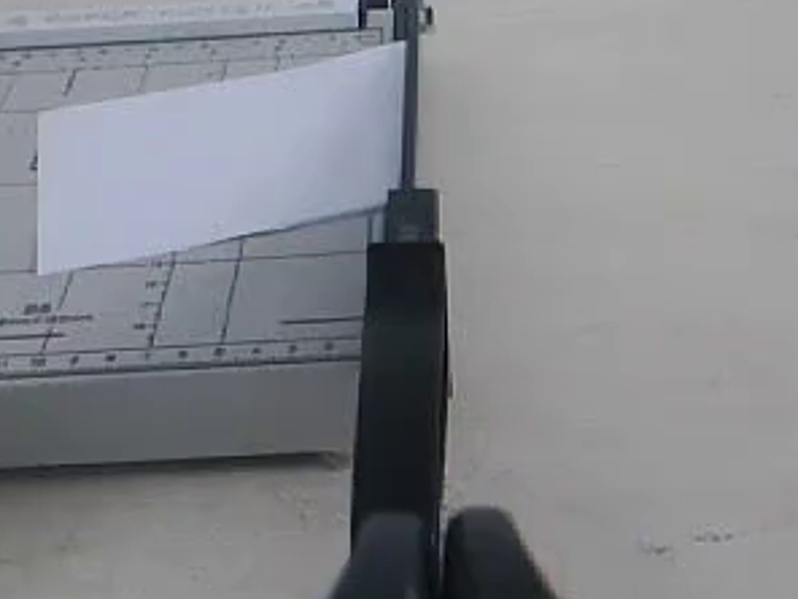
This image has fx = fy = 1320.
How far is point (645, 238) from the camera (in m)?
0.46
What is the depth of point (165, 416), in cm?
36.7
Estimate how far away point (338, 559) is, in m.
0.35
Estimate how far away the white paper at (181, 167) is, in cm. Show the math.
Real size ≈ 12.2 cm
Opposite edges: (38, 196), (400, 124)
Size in the image = √((400 − 38)² + (196 − 124)²) = 369 px
Distance = focal length × real size ÷ size in the image = 1320 × 12.2 ÷ 369 = 43.6 cm
